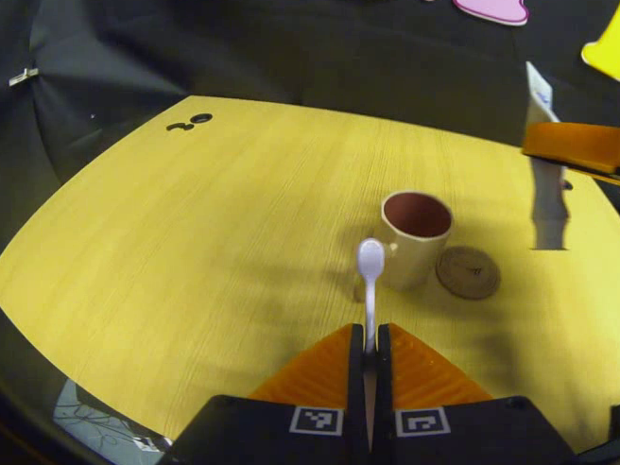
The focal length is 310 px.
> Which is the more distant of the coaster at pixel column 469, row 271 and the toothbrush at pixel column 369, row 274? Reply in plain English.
The more distant is the coaster.
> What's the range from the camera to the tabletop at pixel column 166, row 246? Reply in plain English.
Around 0.369 metres.
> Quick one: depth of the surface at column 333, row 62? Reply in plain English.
The surface at column 333, row 62 sits about 0.528 metres away.
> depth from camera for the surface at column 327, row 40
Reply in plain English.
Estimated at 0.484 metres.
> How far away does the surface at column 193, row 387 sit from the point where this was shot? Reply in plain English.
Looks like 0.245 metres.
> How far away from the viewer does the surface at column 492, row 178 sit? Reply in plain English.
About 0.483 metres.
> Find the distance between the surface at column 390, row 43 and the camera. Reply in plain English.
About 0.454 metres from the camera.
